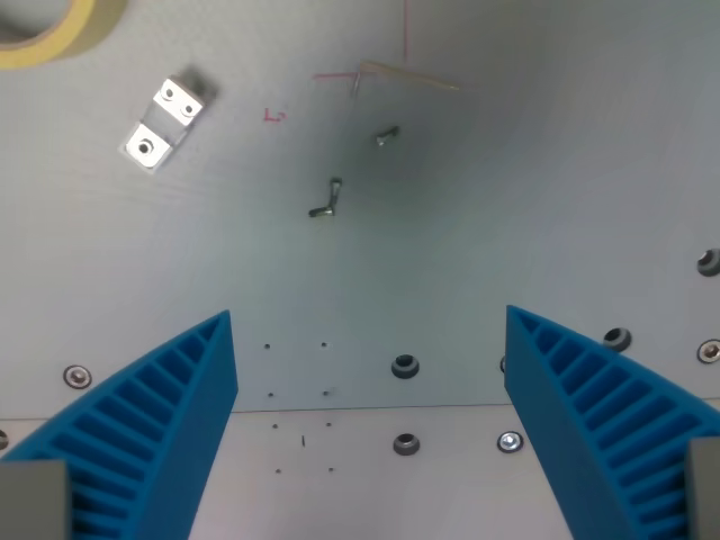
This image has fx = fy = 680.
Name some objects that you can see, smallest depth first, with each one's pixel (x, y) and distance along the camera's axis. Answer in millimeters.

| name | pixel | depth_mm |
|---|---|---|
| yellow tape roll | [84, 24] | 318 |
| white metal bracket | [151, 141] | 364 |
| thin wooden stick | [366, 66] | 372 |
| small metal screw | [381, 138] | 384 |
| black rubber grommet | [618, 339] | 442 |
| small metal screw | [79, 377] | 445 |
| black rubber grommet | [404, 367] | 447 |
| black rubber grommet | [406, 444] | 470 |
| small metal screw | [510, 441] | 470 |

